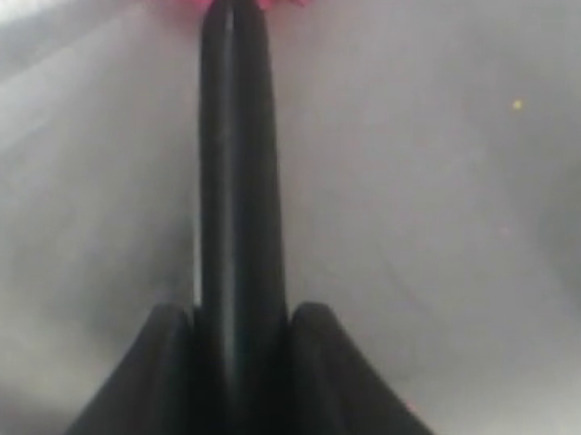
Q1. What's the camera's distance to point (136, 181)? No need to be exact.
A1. Approximately 15 cm.

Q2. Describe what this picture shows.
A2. A blurry view of a long, glossy black object between dark gripper fingers, over a grey surface with something bright pink at the top edge and a small yellow speck on the right.

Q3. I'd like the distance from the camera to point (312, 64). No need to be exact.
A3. Approximately 16 cm.

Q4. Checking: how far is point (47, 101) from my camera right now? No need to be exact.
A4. Approximately 15 cm.

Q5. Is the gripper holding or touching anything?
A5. Yes, it appears to be holding one end of a long black object.

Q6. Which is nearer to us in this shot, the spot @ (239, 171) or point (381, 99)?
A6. The spot @ (239, 171).

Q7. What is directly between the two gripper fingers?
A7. A long, dark, shiny object lies between the two gripper fingers.

